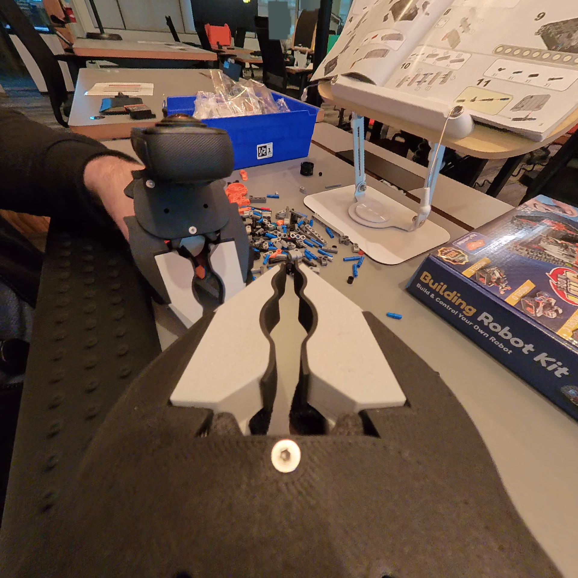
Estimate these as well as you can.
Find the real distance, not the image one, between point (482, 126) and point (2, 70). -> Estimated: 7449 mm.
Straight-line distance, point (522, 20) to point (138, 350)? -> roughly 467 mm
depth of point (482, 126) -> Its depth is about 233 mm.
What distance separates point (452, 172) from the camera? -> Estimated at 1869 mm.
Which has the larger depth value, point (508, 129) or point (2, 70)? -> Point (2, 70), I'd say.
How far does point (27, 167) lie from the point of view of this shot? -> The camera is 257 mm from point (27, 167).
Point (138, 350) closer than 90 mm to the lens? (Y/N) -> N
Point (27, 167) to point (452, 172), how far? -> ~2354 mm
